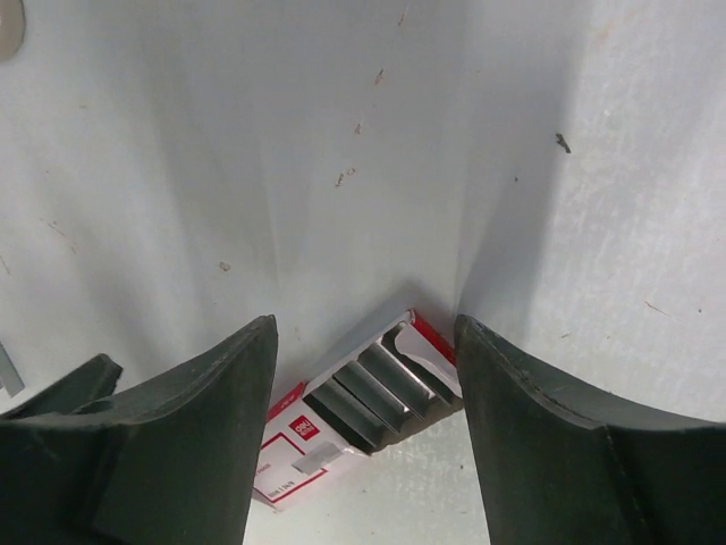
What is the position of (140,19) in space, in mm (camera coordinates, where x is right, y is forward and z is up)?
(-65, 124, 72)

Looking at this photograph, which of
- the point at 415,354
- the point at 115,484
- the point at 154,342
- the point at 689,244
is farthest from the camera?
the point at 154,342

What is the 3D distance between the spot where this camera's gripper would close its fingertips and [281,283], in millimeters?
33

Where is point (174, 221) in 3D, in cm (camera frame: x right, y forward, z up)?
(-6.8, 15.5, 1.9)

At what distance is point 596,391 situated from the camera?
0.277 feet

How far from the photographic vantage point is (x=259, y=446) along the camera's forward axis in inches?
5.03

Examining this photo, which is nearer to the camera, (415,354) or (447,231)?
(447,231)

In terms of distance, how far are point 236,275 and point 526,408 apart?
4.42 inches

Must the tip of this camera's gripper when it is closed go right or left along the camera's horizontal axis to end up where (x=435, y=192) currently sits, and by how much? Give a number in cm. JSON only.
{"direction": "right", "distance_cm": 2.1}

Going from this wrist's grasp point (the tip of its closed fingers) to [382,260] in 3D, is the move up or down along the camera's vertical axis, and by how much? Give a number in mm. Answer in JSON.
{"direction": "up", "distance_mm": 22}

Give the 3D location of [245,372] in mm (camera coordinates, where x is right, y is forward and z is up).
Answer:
(-31, 112, -25)

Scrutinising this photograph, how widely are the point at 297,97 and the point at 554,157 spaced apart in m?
0.072

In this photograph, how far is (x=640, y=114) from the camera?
10.8cm

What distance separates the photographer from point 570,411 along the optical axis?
0.071 metres

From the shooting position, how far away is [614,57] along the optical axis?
10.4 centimetres

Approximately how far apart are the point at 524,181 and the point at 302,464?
0.467 feet

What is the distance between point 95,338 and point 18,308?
38 millimetres

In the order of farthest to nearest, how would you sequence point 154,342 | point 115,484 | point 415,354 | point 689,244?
1. point 154,342
2. point 415,354
3. point 689,244
4. point 115,484

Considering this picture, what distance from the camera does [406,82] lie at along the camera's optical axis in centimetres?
11.7

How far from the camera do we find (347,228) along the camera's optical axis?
14.1cm

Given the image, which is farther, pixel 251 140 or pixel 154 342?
pixel 154 342

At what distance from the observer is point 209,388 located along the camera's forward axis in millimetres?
87

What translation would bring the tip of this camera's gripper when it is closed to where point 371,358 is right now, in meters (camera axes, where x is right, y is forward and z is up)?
(0.002, 0.012, -0.013)

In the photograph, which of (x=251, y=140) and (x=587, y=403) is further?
(x=251, y=140)

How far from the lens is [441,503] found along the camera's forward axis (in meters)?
0.197

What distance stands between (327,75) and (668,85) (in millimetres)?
85
